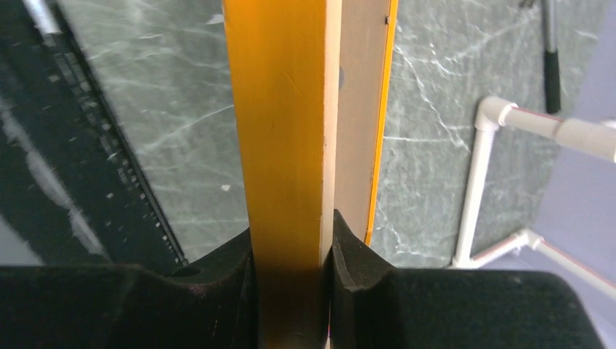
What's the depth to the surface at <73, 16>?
24.5 cm
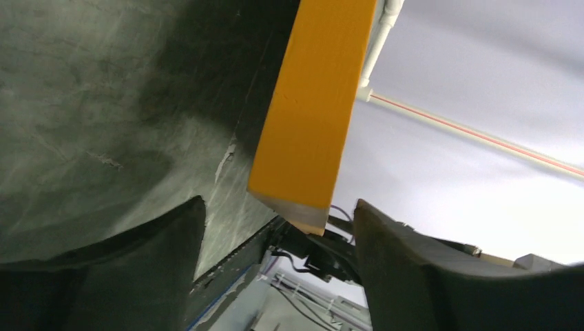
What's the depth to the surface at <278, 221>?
53.7 cm
